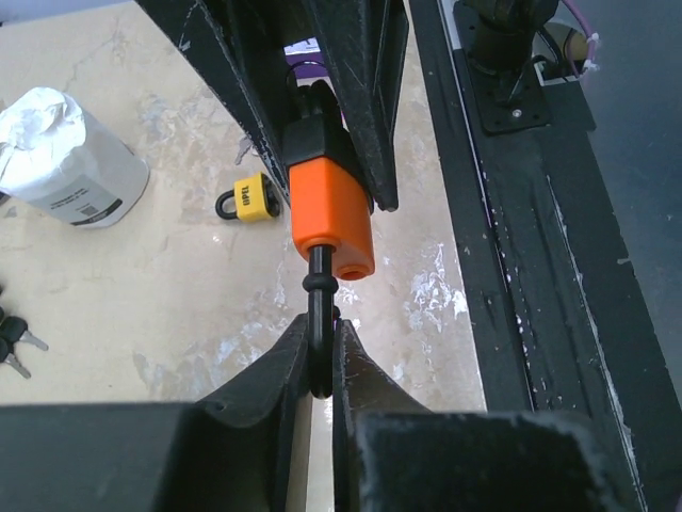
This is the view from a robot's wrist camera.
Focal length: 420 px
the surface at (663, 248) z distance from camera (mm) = 377
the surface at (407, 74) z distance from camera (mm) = 498
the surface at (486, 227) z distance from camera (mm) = 417
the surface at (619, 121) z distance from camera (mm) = 427
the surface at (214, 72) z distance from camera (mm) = 126
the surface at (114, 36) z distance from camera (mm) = 594
